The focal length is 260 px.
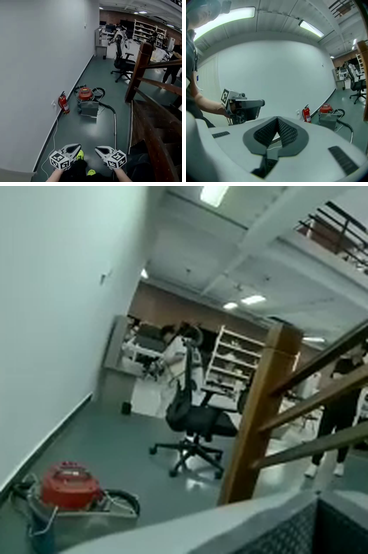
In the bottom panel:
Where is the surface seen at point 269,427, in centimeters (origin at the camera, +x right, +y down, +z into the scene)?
(42.8, 30.9, 133.2)

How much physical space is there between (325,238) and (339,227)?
0.539 meters

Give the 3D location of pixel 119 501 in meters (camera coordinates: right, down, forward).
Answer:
(-0.434, 0.776, 1.645)

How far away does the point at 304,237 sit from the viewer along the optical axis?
3085mm

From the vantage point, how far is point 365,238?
11.320 ft

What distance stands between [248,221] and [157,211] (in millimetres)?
1141

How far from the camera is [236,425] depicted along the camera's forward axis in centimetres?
217.7

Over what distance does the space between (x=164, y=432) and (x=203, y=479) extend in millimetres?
977

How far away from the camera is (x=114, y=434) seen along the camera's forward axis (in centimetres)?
264.6

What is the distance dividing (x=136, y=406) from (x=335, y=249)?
140.08 inches

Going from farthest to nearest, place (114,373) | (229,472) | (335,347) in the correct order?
(114,373)
(229,472)
(335,347)

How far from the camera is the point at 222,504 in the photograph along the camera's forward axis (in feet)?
5.118

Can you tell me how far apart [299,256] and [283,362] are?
2542 millimetres

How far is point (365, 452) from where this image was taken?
372.7cm

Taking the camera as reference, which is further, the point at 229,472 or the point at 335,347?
the point at 229,472

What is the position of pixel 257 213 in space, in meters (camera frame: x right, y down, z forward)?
(0.697, -1.812, 2.720)

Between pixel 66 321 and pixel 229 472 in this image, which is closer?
pixel 229 472

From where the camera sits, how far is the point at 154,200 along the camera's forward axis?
2.782 meters

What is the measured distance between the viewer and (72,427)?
2539 mm

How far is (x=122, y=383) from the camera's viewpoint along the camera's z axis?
3460 millimetres

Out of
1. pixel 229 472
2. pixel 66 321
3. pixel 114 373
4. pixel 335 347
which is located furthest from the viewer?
pixel 114 373

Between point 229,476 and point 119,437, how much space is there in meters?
1.357

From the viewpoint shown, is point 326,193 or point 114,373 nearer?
point 326,193
